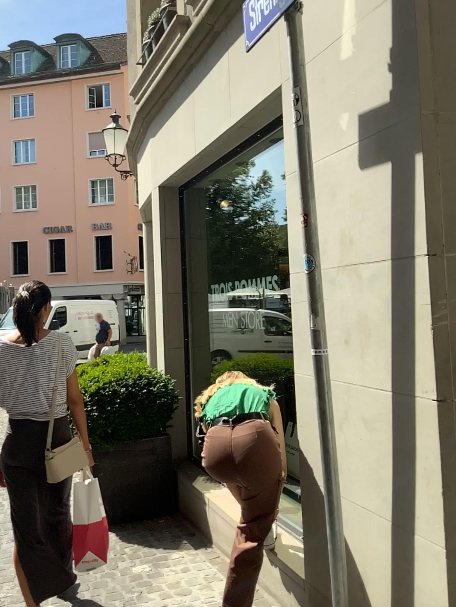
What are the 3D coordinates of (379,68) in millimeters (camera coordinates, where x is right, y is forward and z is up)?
(540, 2209, 843)

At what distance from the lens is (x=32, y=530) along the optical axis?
304cm

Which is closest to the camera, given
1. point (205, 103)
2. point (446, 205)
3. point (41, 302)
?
point (446, 205)

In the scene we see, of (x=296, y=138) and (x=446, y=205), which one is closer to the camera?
(x=446, y=205)

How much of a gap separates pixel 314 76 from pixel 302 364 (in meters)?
1.18

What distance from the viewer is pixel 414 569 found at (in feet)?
7.01

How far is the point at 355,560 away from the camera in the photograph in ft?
8.14

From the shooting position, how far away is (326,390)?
2617mm

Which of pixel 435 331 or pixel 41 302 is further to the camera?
pixel 41 302

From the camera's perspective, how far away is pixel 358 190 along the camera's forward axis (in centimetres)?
235

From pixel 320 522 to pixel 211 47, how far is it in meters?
2.74

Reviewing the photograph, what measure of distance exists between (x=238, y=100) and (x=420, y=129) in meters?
1.62

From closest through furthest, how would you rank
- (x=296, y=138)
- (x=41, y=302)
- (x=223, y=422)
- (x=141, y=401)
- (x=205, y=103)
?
1. (x=296, y=138)
2. (x=223, y=422)
3. (x=41, y=302)
4. (x=205, y=103)
5. (x=141, y=401)

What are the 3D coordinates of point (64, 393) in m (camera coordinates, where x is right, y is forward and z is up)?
(-0.82, 3.15, -0.45)

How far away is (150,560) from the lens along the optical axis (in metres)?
3.81

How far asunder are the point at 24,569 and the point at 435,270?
7.75 feet

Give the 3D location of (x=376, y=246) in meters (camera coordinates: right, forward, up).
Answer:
(0.53, 2.25, 0.21)

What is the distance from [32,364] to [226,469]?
3.62ft

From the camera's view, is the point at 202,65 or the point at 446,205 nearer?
the point at 446,205

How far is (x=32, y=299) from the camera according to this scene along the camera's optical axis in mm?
3081

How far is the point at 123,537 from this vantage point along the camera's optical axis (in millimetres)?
4304

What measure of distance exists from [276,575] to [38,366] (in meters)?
1.60

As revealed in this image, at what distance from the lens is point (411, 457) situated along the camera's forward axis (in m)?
2.12
